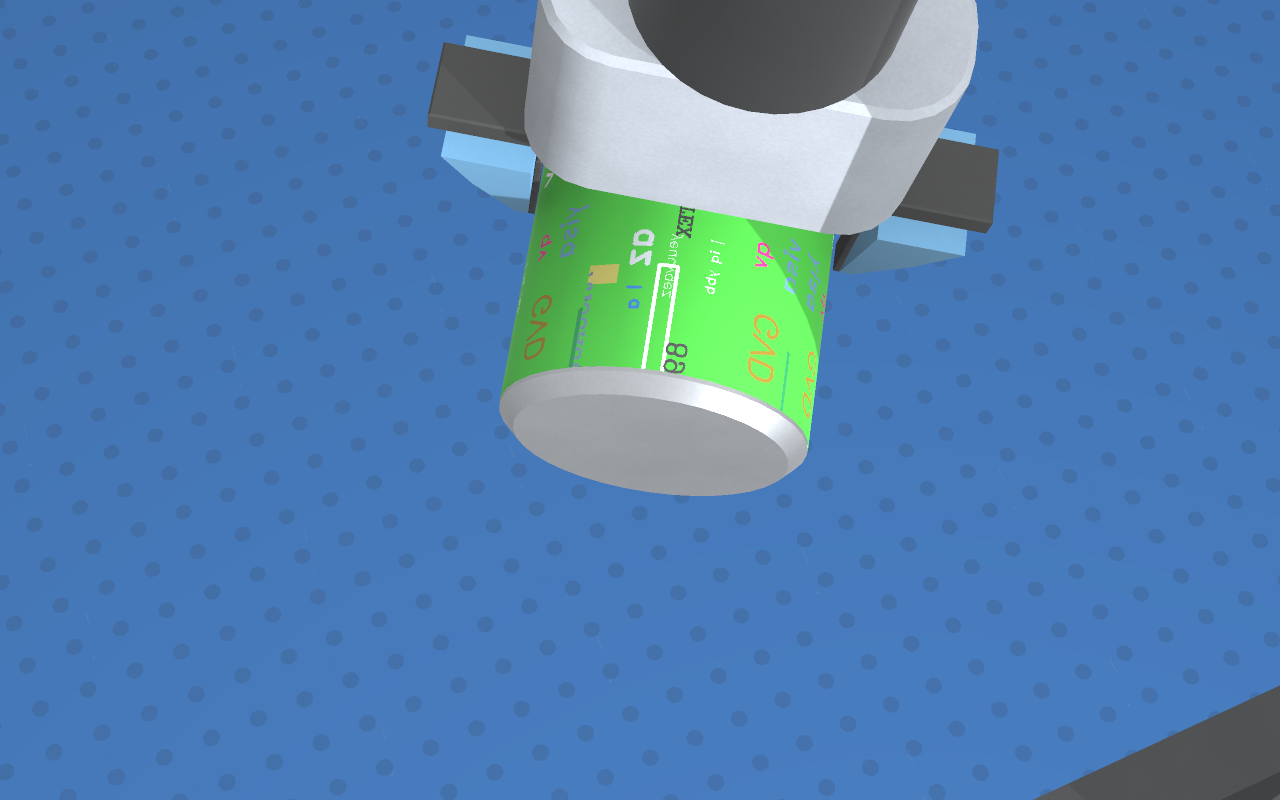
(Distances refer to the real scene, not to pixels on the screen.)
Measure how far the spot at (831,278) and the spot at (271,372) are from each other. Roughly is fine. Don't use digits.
Forty-nine centimetres
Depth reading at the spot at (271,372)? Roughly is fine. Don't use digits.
One hundred fifty-four centimetres
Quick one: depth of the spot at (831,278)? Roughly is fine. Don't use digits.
One hundred fifty-nine centimetres
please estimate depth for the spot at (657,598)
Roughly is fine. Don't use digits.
One hundred forty-five centimetres
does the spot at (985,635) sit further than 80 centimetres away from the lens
Yes
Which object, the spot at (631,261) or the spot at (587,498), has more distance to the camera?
The spot at (587,498)
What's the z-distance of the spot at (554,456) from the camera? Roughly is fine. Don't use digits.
Forty-four centimetres
